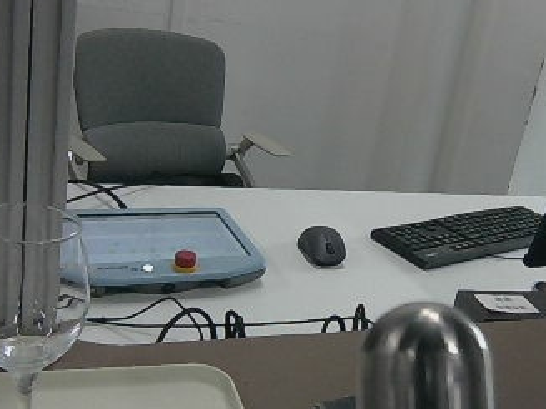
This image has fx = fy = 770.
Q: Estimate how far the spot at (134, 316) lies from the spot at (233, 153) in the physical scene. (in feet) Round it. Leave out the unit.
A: 5
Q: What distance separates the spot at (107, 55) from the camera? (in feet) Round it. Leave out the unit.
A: 7
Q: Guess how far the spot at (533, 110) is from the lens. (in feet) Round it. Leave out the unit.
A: 8
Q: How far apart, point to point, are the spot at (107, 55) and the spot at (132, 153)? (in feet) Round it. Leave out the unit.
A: 1
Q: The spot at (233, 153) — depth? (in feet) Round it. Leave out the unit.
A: 8
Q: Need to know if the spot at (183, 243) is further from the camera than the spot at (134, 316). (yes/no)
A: yes
